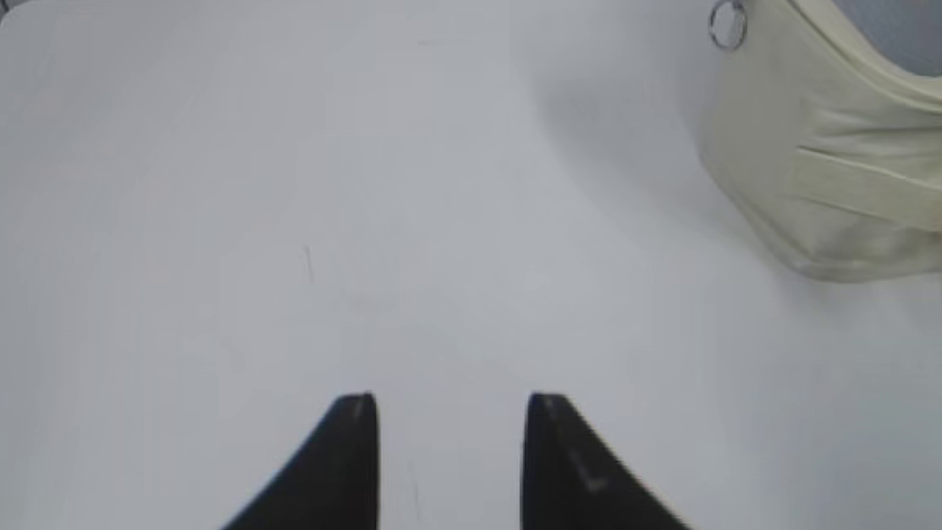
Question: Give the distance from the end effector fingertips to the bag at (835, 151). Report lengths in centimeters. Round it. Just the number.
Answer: 35

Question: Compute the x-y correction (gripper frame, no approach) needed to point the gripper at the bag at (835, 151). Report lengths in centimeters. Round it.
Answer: 19 to the right; 3 down

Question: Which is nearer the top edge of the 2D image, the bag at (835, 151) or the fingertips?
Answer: the bag at (835, 151)

